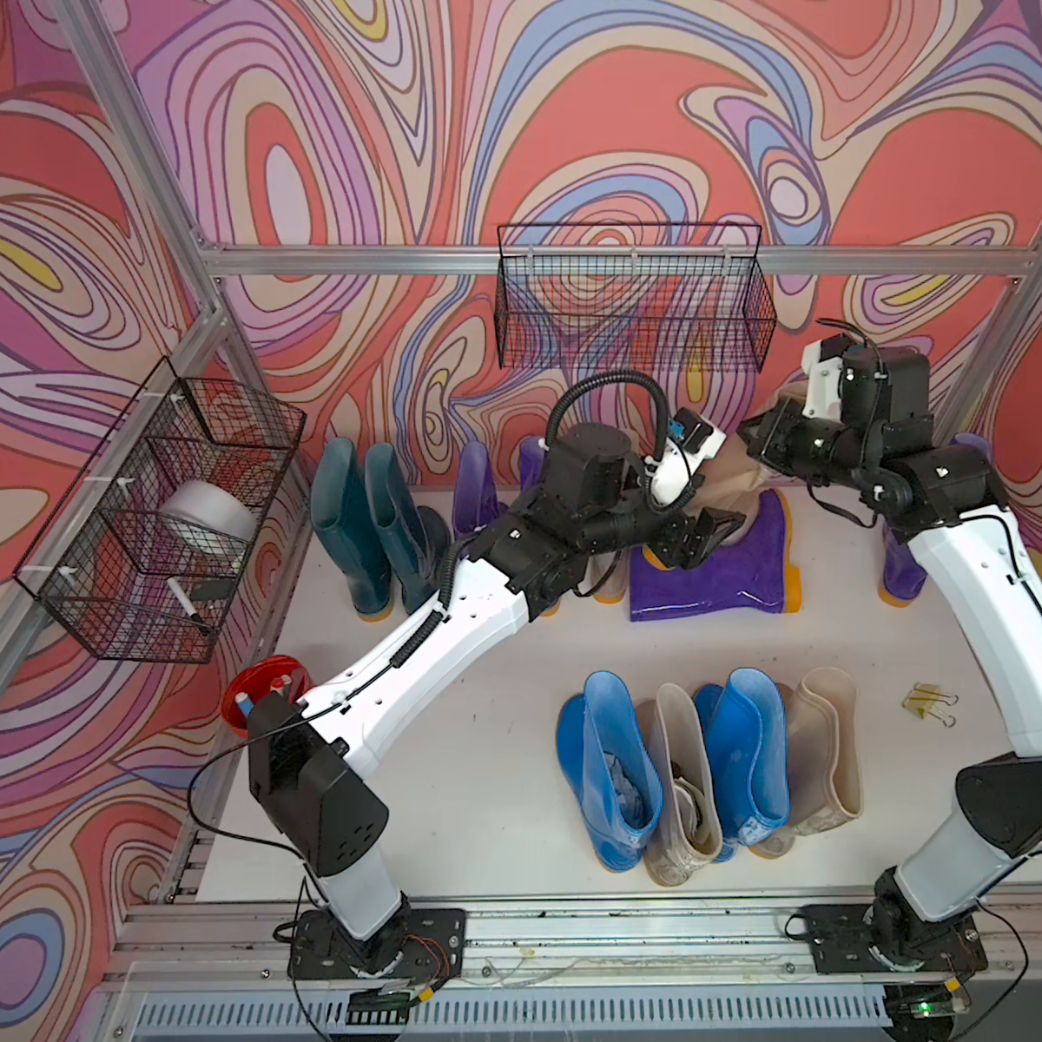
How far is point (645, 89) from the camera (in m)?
0.782
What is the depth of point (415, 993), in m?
0.712
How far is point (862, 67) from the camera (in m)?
0.766
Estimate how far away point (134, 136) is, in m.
0.769
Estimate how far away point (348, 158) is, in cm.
82.9
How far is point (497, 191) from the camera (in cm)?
86.5
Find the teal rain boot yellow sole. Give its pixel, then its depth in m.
(347, 531), 0.834 m
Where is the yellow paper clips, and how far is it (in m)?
(916, 702), 0.935 m
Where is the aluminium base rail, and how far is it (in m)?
(634, 972), 0.740 m
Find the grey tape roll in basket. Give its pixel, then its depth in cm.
(199, 511), 74.5 cm
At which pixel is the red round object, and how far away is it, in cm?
(255, 680), 82.3 cm
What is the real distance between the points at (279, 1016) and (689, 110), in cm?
117.8
